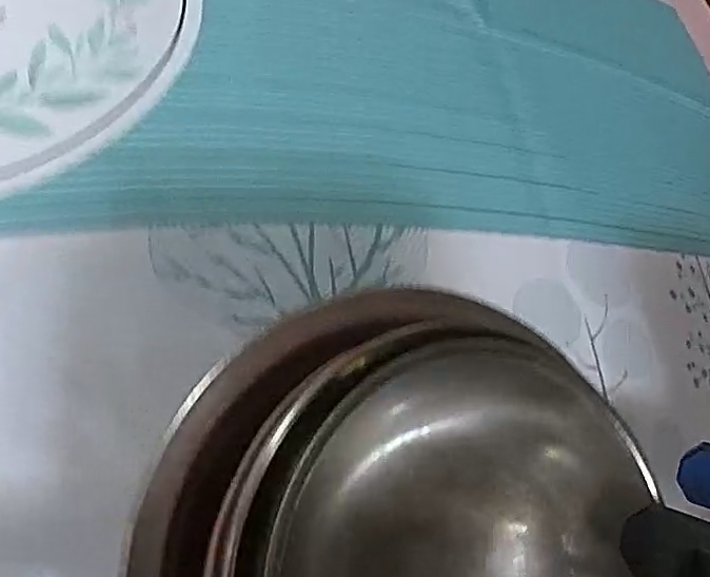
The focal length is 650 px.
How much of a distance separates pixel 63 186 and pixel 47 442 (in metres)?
0.081

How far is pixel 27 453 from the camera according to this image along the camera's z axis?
154 mm

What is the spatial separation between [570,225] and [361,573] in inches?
8.20

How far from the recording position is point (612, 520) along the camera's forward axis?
145 millimetres

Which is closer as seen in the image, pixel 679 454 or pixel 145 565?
pixel 145 565

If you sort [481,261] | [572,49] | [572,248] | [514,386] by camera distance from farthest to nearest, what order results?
[572,49] → [572,248] → [481,261] → [514,386]

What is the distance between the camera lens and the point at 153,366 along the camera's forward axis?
179mm

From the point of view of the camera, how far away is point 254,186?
217mm

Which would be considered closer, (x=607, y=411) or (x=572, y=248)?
(x=607, y=411)

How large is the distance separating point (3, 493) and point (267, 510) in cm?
8.7

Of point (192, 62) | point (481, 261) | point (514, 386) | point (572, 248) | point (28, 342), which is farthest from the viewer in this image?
point (572, 248)

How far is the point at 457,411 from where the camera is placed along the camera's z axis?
136mm

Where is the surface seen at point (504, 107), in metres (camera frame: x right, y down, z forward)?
(0.071, -0.087, 0.293)

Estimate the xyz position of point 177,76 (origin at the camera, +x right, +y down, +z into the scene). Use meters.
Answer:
(-0.061, -0.079, 0.221)

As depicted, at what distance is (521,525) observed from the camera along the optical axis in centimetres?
13.9

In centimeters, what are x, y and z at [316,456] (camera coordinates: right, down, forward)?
(-0.7, 3.1, 11.7)

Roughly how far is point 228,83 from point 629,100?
0.247 m

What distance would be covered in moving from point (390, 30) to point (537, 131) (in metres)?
0.082

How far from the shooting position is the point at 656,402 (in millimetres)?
270

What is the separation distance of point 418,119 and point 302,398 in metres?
0.172

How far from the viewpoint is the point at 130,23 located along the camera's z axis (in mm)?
222

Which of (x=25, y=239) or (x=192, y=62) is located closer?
(x=25, y=239)

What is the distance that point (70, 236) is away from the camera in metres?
0.182
